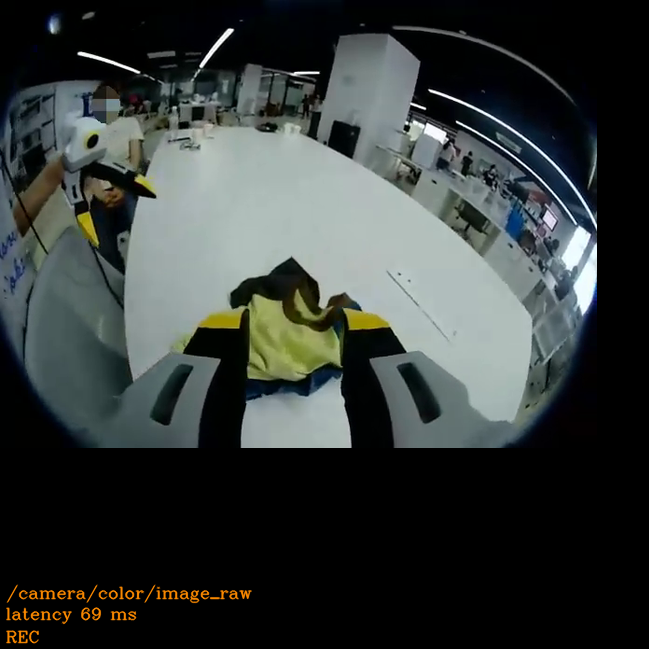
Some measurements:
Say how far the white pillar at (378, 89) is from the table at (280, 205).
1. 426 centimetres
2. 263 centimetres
2.
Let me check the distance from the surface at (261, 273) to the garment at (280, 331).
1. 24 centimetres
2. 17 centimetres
2.
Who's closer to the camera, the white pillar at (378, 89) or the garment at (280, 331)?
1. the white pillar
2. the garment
2.
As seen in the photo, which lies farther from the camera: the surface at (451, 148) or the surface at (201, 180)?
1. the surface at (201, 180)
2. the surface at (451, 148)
2.
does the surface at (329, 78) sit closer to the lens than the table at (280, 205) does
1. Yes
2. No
2.
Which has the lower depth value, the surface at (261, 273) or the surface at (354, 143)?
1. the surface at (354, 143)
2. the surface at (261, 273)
2.
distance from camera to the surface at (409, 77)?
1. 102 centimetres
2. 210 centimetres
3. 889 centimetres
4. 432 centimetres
2.
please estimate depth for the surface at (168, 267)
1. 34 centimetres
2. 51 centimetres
1.
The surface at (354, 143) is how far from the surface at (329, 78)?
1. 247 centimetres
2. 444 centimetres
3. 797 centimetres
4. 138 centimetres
4.
